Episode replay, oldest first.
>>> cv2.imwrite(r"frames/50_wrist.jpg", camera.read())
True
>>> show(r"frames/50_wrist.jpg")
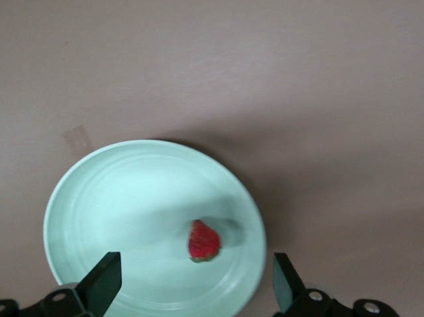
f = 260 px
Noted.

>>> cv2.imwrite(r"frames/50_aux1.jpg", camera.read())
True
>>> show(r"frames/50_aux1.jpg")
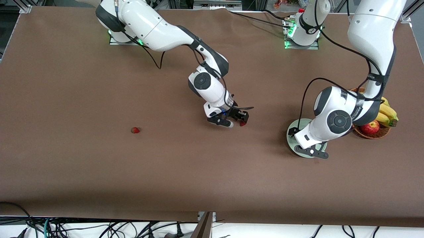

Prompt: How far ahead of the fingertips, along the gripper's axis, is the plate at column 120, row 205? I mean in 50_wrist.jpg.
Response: The plate at column 120, row 205: 3.1 in.

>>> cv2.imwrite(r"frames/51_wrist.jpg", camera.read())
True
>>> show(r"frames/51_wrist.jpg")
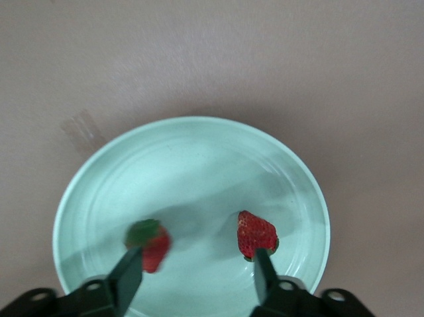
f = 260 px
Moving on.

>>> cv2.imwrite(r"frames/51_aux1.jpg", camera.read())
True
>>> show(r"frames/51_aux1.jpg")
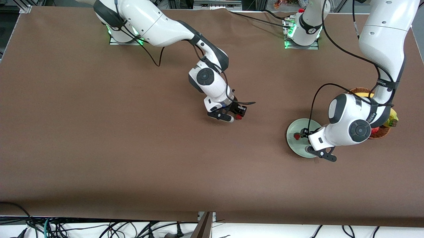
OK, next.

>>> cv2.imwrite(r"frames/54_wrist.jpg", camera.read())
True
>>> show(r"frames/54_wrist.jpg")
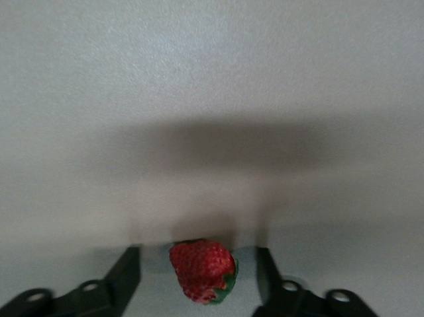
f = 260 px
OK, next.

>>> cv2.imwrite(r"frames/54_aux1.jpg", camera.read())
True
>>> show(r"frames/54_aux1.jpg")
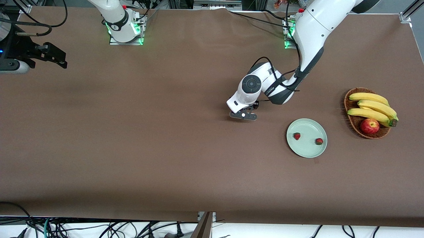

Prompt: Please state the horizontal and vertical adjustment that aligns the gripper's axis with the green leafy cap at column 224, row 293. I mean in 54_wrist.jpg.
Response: 0.6 in to the right and 0.0 in down to line up with the green leafy cap at column 224, row 293.

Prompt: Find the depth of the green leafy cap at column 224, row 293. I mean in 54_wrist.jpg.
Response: Around 5.0 in.

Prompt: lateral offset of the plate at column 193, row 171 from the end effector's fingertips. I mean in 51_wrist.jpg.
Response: Probably 0.2 in to the left.

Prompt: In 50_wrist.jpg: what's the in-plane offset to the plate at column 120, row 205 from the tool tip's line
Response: Translate 3.1 in to the left and 0.5 in up.

